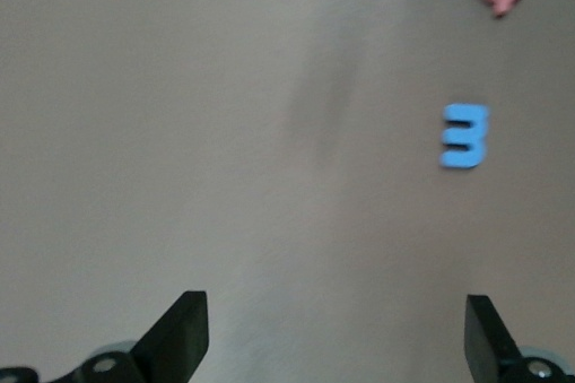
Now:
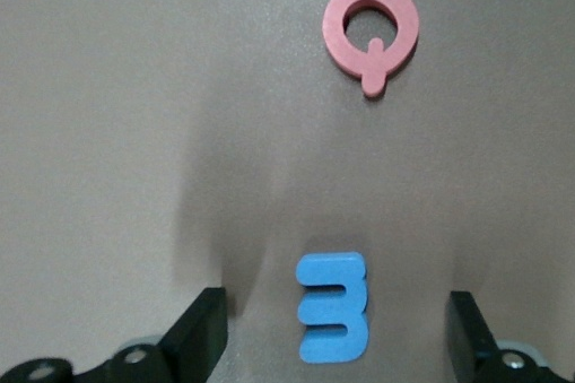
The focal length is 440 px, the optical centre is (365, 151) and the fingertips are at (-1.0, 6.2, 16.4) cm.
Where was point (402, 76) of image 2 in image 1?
[518, 5]
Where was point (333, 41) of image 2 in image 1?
out of view
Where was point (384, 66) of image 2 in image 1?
out of view
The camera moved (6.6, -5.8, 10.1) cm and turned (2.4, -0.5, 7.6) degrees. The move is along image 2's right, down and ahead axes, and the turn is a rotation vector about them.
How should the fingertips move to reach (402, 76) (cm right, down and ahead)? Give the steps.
Match in image 1: (518, 5)
Lens distortion: small
With the camera's turn undone = (518, 5) rotated by (-2.4, 0.5, -7.6) degrees = (501, 6)
Disparity in x = 501 − 402 = 99 px
Pixels from centre = 501 − 365 = 136 px
Depth = (focal length × move right − pixels from centre × move ahead) / disparity = (440 × 6.6 − 136 × 10.1) / 99 = (2904 − 1373.6) / 99 = 1530.4 / 99 = 15.5 cm
Right of the camera = (x − centre x) × depth / focal length = (402 − 365) × 15.5 / 440 = 1.3 cm
Down from the camera = (y − centre y) × depth / focal length = (76 − 151) × 15.5 / 440 = -2.6 cm
Offset = (right, down, depth) − fingertips = (1.3, -2.6, 15.5) − (-1.0, 6.2, 16.4) = (2.3, -8.8, -0.9) cm
Between the fingers? no
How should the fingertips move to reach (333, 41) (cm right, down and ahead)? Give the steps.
Match in image 1: out of view, so can't triangulate
Depth by eye ≈ 14.7 cm
Right of the camera = (x − centre x) × depth / focal length = (333 − 365) × 14.7 / 440 = -1.1 cm
Down from the camera = (y − centre y) × depth / focal length = (41 − 151) × 14.7 / 440 = -3.7 cm
Offset = (right, down, depth) − fingertips = (-1.1, -3.7, 14.7) − (-1.0, 6.2, 16.4) = (-0.1, -9.9, -1.7) cm
Between the fingers? no
